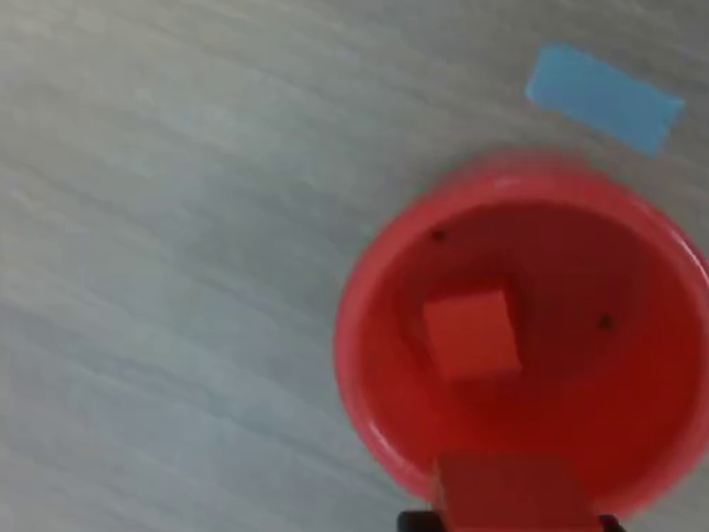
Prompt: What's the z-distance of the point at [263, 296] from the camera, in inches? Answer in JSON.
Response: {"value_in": 11.9}

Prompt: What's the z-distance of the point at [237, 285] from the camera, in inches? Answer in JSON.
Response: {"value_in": 11.9}

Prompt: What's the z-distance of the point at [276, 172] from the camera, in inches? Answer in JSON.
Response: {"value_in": 11.3}

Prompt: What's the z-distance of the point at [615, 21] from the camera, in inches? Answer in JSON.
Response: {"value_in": 10.0}

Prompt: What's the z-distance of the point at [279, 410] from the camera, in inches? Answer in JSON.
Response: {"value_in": 12.4}

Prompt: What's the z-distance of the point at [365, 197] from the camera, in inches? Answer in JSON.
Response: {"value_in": 11.2}

